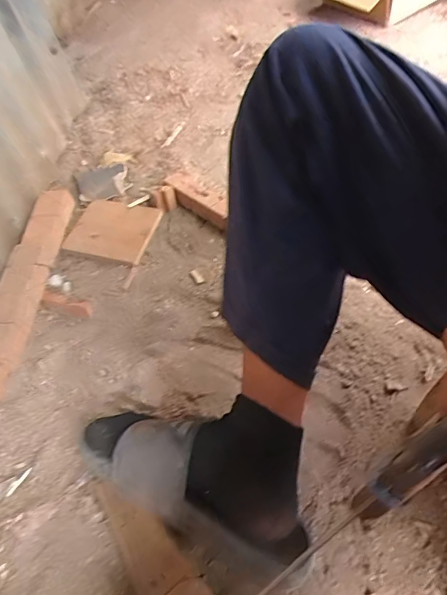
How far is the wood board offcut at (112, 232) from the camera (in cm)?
74.3
